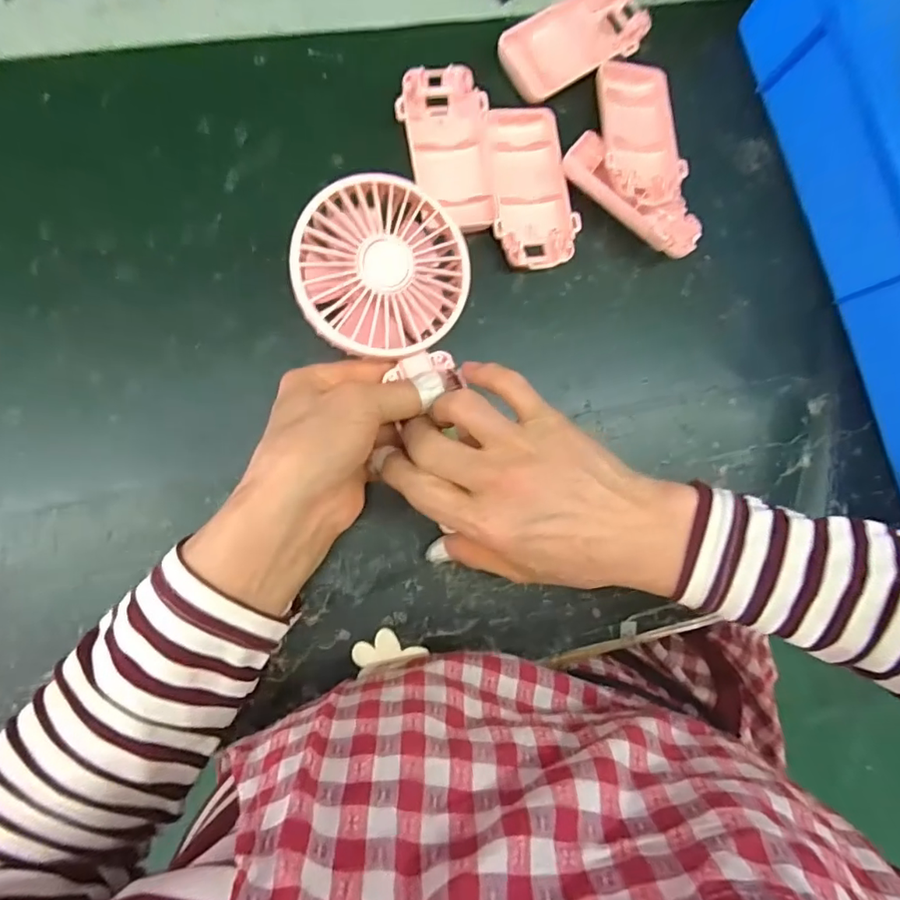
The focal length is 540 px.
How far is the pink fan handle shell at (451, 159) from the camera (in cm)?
32.2
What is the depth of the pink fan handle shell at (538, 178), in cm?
32.9
